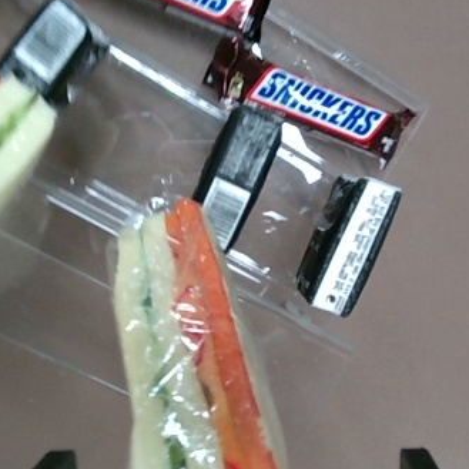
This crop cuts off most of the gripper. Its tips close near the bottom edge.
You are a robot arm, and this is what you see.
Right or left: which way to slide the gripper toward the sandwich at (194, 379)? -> Left
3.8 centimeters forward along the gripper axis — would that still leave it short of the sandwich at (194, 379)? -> Yes
